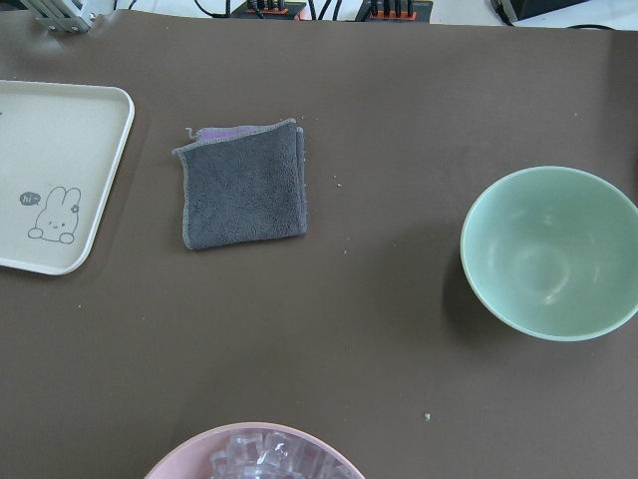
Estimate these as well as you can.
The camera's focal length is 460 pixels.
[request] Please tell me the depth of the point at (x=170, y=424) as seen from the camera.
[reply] 41.7 cm
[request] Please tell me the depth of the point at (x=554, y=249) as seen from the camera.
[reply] 38.4 cm
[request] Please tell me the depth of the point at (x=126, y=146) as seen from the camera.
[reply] 51.5 cm
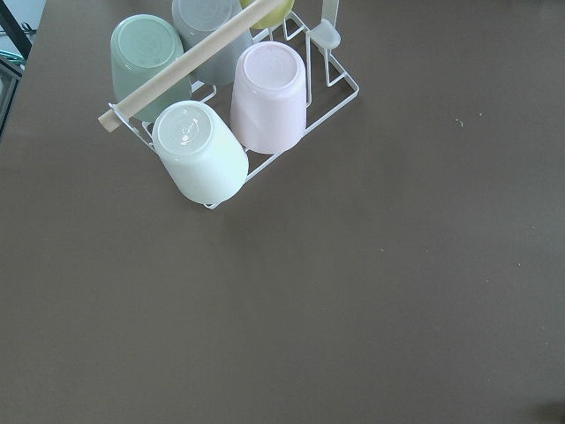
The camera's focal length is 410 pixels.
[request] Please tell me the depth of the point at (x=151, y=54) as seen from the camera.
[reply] 33.3 cm
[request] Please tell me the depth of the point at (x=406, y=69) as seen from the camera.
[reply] 49.5 cm
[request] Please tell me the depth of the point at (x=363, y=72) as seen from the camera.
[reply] 49.5 cm
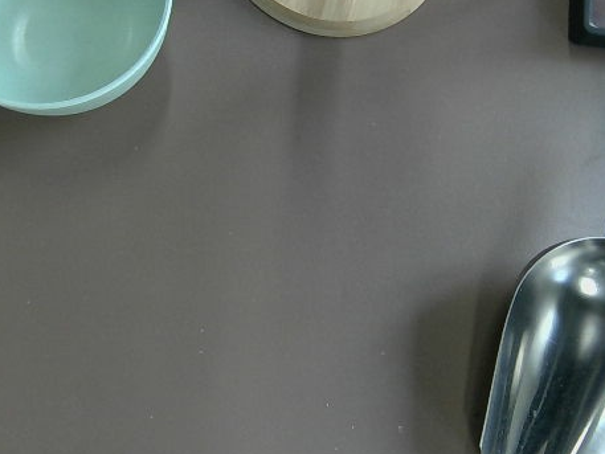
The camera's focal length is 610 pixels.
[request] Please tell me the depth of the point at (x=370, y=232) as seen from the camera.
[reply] 37.2 cm
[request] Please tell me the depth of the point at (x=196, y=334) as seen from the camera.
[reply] 35.1 cm
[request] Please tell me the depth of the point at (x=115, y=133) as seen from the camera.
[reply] 36.6 cm
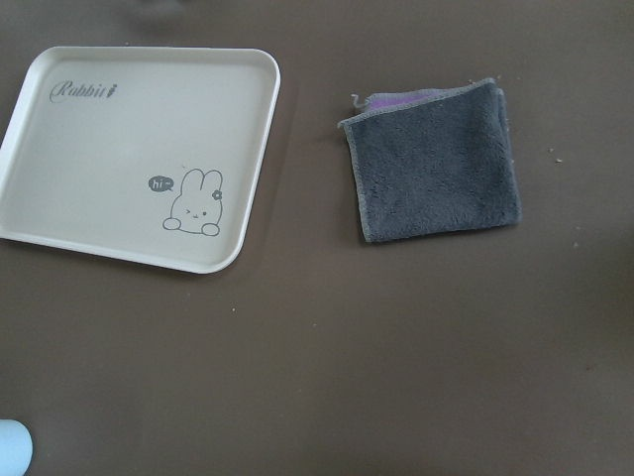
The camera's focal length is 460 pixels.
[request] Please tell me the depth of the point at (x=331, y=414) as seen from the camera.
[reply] 35.7 cm
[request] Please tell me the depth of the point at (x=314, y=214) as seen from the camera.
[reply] 40.0 cm
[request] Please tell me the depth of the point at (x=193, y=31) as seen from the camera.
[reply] 48.2 cm
